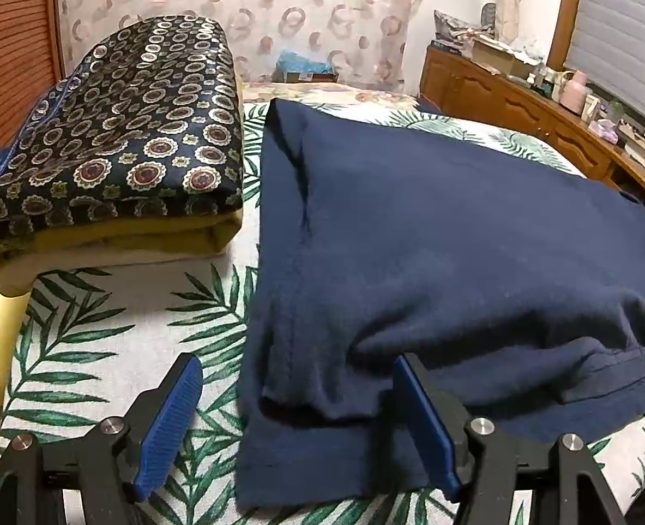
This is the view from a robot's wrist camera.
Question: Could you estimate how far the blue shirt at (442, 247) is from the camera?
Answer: 17.7 centimeters or so.

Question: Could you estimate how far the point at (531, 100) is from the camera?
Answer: 124.1 centimeters or so.

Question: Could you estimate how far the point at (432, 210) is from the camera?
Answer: 20.4 centimeters or so.

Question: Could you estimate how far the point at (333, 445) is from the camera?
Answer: 11.4 centimeters or so.

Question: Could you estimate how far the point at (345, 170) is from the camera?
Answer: 22.2 centimeters or so.

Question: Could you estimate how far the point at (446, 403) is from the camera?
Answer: 8.3 centimeters or so.

